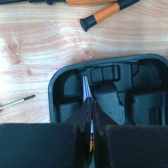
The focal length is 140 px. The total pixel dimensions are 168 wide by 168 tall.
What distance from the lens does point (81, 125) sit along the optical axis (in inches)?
3.08

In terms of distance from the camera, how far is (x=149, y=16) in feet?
0.552

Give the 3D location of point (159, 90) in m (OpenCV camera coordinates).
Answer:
(0.091, 0.008, 0.158)

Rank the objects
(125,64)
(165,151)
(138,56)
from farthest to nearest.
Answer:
(125,64) > (138,56) > (165,151)

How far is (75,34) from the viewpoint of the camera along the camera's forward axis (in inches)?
6.79

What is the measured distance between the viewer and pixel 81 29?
0.171m

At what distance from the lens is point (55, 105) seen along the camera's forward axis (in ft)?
0.504

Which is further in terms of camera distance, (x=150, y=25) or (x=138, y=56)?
(x=150, y=25)

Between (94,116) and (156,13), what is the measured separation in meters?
0.160

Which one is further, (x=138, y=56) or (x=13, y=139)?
(x=138, y=56)

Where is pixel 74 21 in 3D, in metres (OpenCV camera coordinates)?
(-0.011, -0.077, 0.170)

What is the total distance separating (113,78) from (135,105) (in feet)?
0.139

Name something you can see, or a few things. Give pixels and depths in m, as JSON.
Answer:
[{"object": "tool case", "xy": [146, 105], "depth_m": 0.159}]

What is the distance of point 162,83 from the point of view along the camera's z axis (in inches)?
6.31

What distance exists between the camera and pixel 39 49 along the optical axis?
175 millimetres

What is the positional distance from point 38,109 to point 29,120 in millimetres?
20

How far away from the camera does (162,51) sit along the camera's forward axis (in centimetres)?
17.5

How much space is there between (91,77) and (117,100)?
4.2cm
